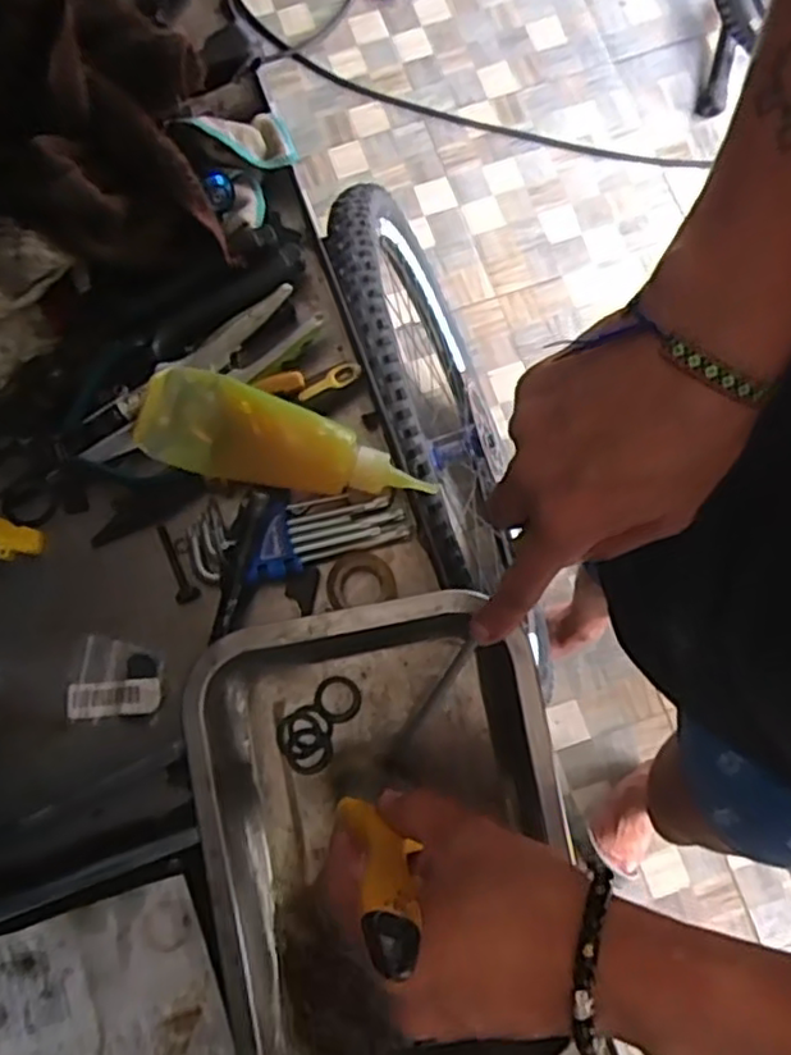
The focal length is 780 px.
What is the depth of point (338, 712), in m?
0.45
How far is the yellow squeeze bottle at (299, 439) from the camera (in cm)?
48.0
